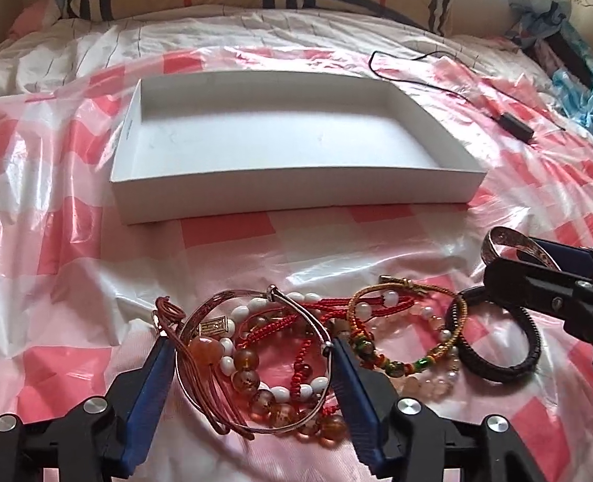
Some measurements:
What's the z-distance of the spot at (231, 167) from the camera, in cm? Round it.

24

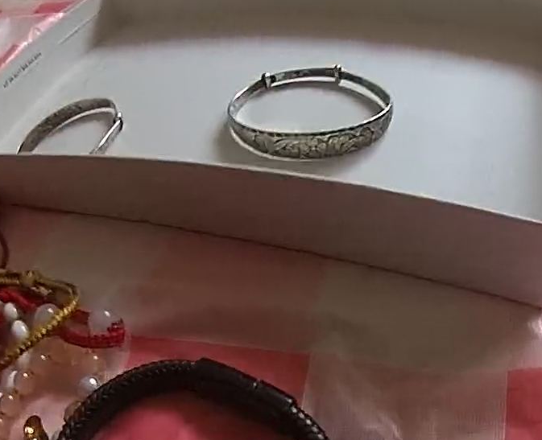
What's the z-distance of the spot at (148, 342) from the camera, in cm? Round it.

14

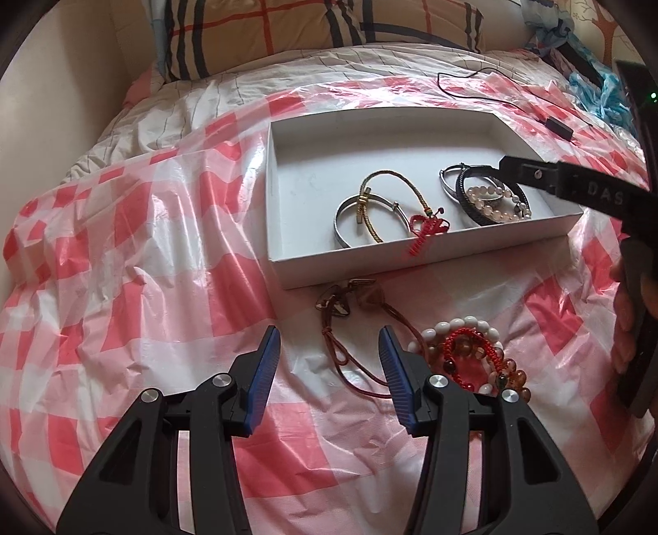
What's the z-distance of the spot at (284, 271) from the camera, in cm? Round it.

15

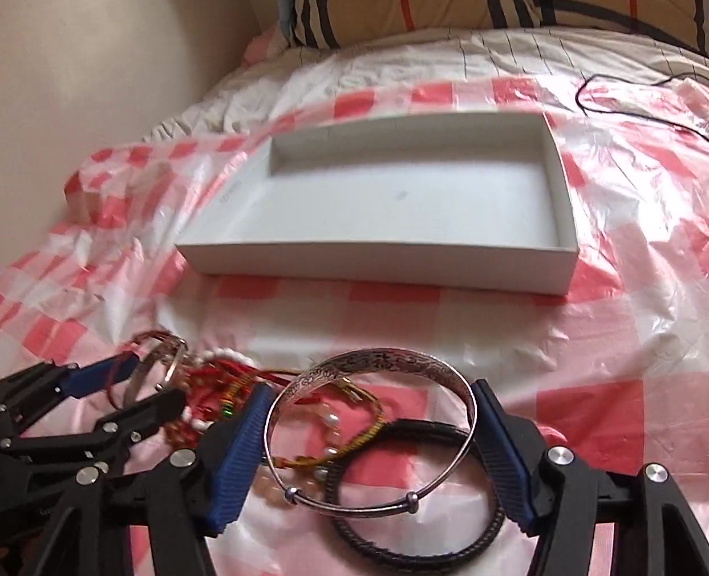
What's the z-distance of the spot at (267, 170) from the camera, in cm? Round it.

35

